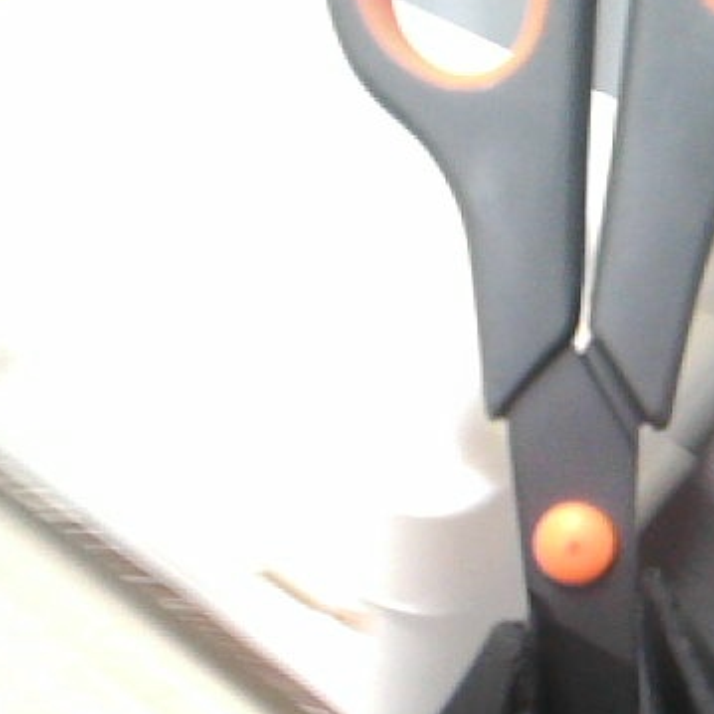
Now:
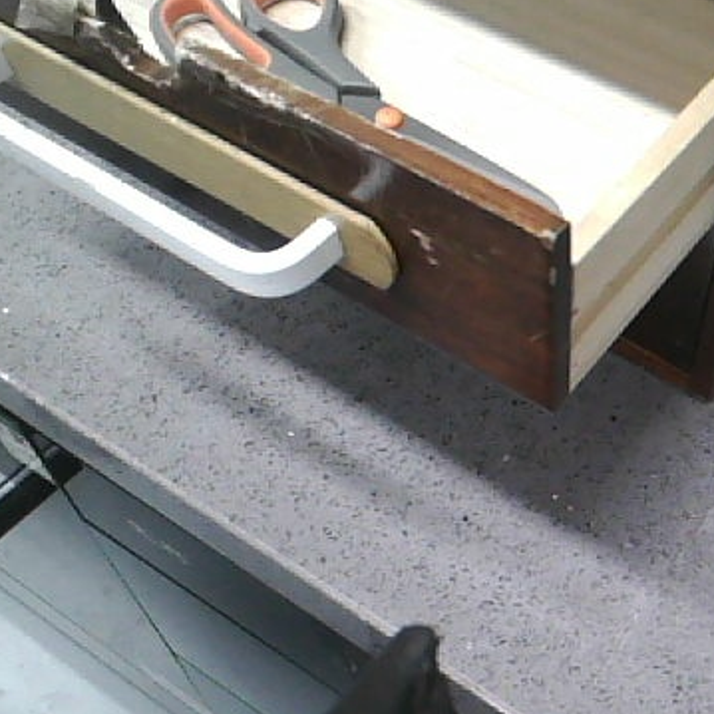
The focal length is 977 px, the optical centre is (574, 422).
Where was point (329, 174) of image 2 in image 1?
out of view
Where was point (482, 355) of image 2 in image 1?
out of view
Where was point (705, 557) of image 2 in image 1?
out of view
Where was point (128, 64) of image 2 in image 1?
out of view
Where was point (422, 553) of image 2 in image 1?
out of view
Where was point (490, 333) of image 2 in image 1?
out of view
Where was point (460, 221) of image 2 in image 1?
out of view
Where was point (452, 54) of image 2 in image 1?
[117, 659]
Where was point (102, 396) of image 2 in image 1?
out of view
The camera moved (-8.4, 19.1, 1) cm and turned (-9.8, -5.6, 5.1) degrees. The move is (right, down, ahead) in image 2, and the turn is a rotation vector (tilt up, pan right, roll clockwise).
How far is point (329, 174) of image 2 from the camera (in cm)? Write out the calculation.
Match in image 1: out of view, so can't triangulate
Estimated depth ≈ 28.5 cm
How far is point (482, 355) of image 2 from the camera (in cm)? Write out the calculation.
Match in image 1: out of view, so can't triangulate
Estimated depth ≈ 30.8 cm
